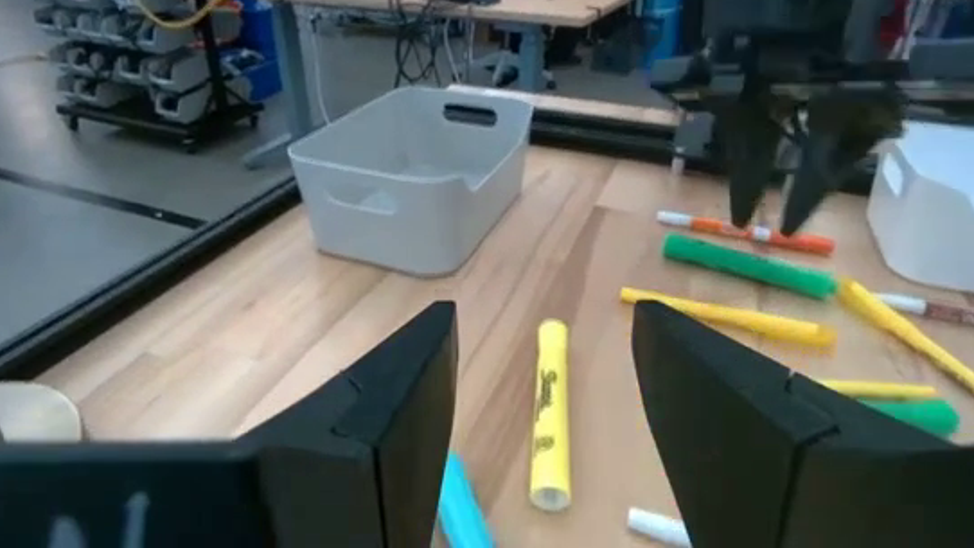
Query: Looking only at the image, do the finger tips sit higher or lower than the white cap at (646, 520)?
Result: Higher
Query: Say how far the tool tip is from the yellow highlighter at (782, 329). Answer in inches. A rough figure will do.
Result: 12in
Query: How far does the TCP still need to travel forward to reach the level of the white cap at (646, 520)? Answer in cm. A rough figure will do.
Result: 10cm
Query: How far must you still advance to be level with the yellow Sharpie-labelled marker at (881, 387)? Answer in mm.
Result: 176mm
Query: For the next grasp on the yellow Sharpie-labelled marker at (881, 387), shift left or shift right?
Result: Right
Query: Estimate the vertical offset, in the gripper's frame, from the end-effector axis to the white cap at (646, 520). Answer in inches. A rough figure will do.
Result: 6in down
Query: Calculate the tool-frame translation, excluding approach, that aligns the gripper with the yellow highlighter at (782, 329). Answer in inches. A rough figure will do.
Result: 7in right and 5in down
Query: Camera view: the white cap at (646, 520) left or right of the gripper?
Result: Right
